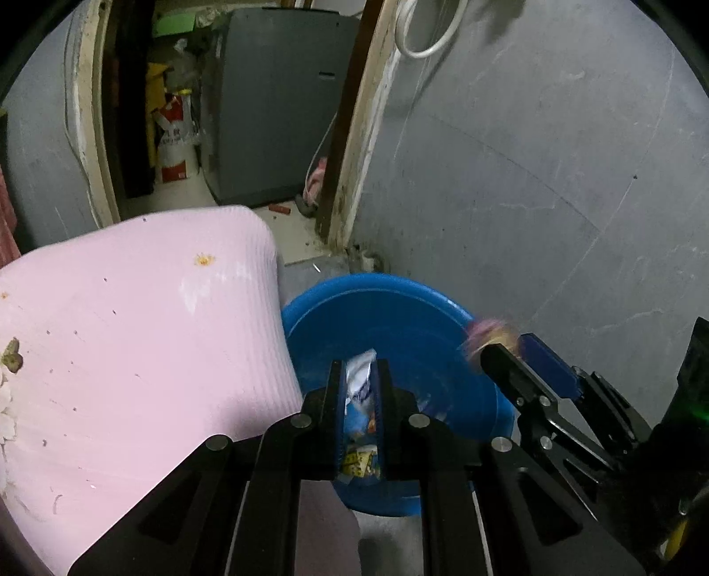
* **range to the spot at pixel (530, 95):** 35.1 centimeters
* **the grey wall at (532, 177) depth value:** 43.2 centimeters
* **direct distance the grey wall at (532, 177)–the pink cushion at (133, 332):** 64.3 centimeters
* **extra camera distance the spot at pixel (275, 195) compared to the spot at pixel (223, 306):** 91.3 centimeters
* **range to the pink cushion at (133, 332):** 12.0 centimeters
